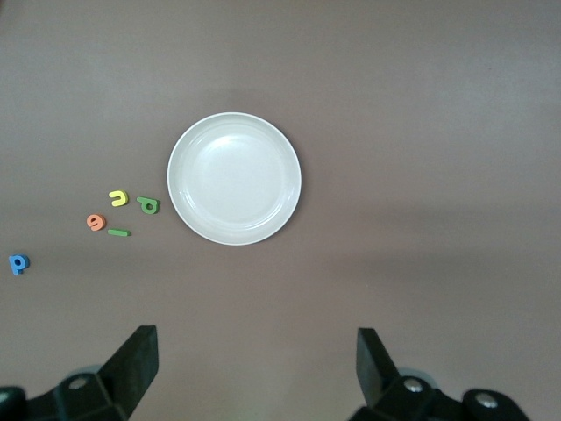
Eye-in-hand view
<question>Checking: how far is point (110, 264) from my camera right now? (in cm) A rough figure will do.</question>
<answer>56 centimeters</answer>
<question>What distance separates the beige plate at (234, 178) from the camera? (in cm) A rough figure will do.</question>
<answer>52 centimeters</answer>
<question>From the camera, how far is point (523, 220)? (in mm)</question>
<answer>532 millimeters</answer>
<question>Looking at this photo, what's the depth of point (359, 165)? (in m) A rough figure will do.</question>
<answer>0.52 meters</answer>
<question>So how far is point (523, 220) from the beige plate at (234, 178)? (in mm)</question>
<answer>460 millimeters</answer>
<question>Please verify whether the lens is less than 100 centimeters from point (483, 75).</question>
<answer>yes</answer>
